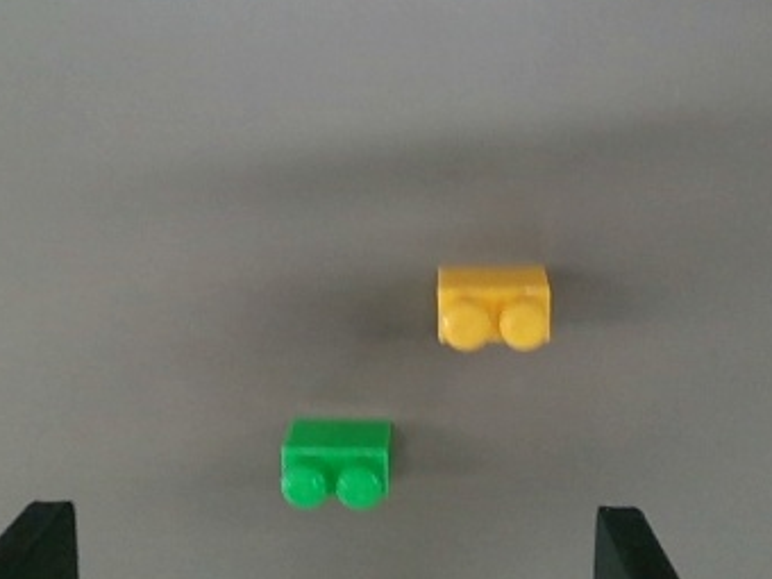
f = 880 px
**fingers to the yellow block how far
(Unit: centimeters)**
33.6

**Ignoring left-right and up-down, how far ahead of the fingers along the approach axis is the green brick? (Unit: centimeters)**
33.9

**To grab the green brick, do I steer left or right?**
left

